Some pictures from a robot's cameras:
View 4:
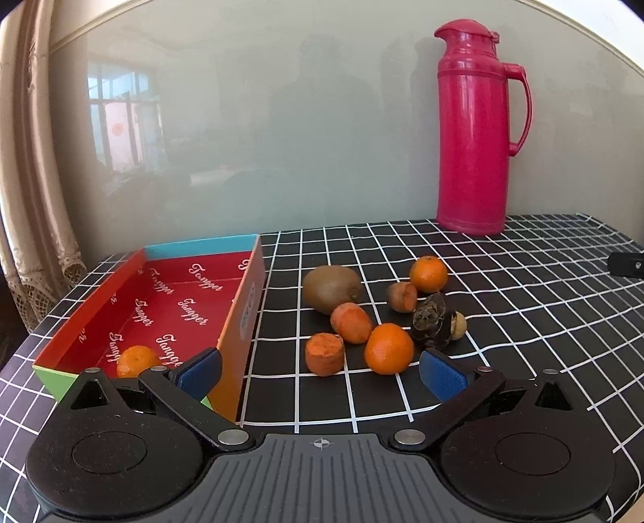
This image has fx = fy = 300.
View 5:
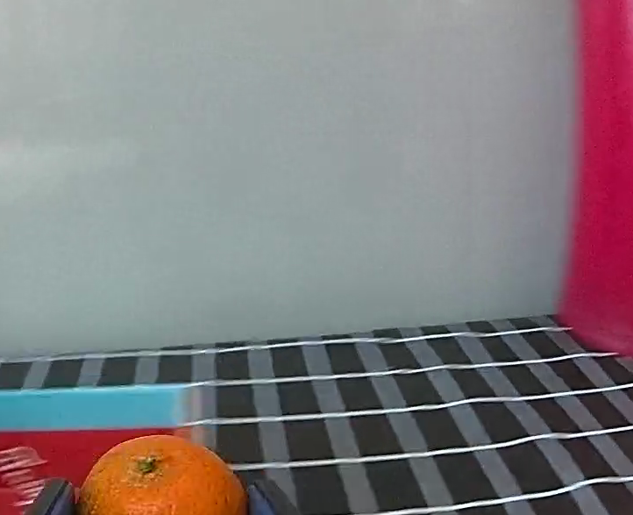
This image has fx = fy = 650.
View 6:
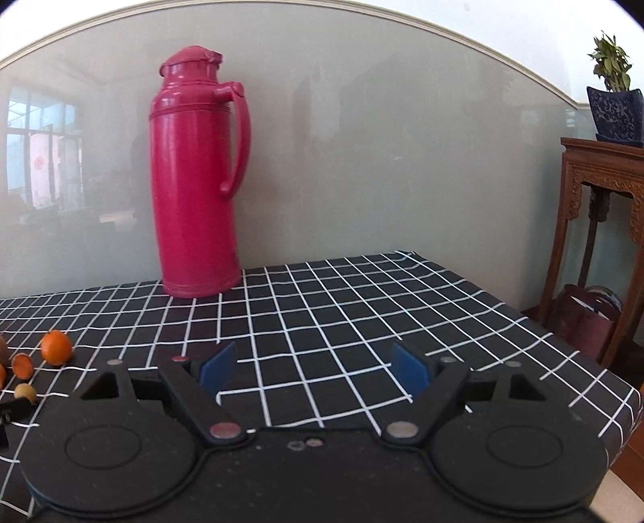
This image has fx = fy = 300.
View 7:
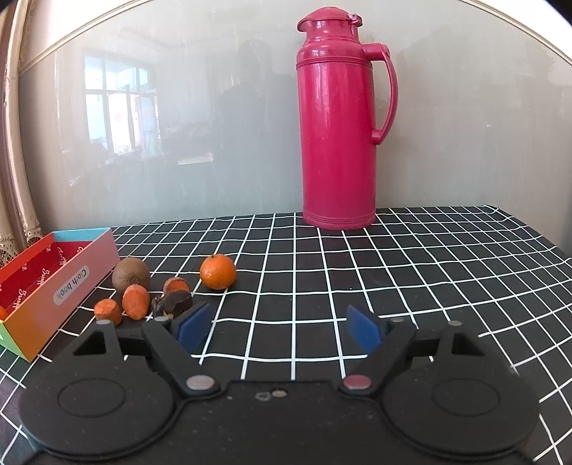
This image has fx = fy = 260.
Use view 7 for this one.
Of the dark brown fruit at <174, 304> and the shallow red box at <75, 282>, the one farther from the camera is the shallow red box.
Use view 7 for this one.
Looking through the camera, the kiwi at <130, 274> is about 26.5cm away.
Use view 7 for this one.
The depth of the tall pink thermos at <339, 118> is 36.3cm.
